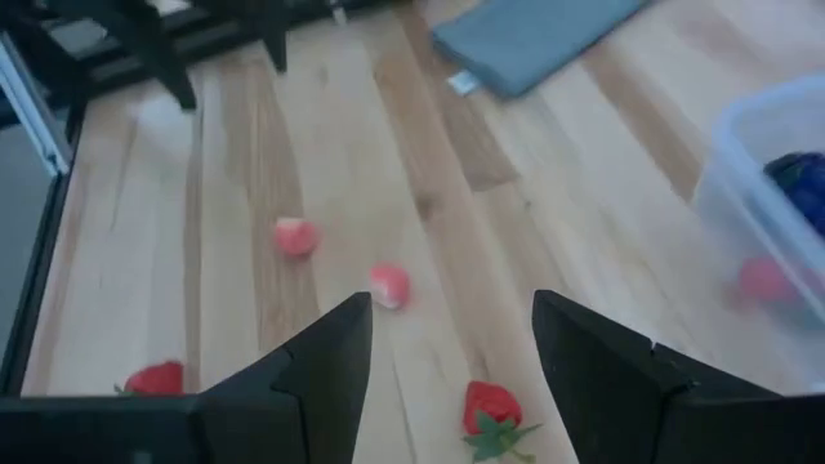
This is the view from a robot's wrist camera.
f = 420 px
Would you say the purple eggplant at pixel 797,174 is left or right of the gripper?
Right.
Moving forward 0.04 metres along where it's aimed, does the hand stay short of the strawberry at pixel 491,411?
Yep.
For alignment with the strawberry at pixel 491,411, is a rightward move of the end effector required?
Yep.
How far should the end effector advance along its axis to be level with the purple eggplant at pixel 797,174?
0.135 metres.
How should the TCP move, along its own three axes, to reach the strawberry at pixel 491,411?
Right 0.030 metres / down 0.108 metres / forward 0.077 metres.
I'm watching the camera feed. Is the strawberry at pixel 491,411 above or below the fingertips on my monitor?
Below.
